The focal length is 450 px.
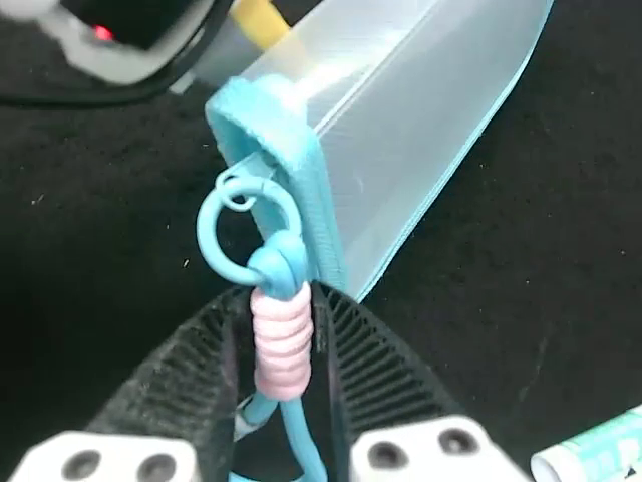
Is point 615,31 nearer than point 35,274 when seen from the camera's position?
No

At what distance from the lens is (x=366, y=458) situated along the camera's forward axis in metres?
0.071

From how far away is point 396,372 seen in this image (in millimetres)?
94

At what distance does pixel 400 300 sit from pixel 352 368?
128mm

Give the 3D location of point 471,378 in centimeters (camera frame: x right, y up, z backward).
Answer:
(7.5, -6.7, -21.9)

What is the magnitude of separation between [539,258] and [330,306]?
0.573 ft

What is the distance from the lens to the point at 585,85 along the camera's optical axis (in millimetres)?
298

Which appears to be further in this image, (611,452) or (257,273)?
(611,452)

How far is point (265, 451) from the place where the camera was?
0.193 metres

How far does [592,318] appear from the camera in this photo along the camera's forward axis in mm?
246

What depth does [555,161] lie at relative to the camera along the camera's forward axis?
0.272 meters

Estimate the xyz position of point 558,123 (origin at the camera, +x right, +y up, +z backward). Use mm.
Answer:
(150, 71, -282)

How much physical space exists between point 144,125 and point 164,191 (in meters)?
0.035

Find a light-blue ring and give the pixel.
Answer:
(223,235)

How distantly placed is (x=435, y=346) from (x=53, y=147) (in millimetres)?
198

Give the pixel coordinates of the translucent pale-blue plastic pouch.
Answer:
(402, 131)

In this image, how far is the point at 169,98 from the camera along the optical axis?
227 millimetres

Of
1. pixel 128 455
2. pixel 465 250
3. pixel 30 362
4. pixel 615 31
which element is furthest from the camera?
pixel 615 31

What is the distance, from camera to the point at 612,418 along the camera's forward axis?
232mm
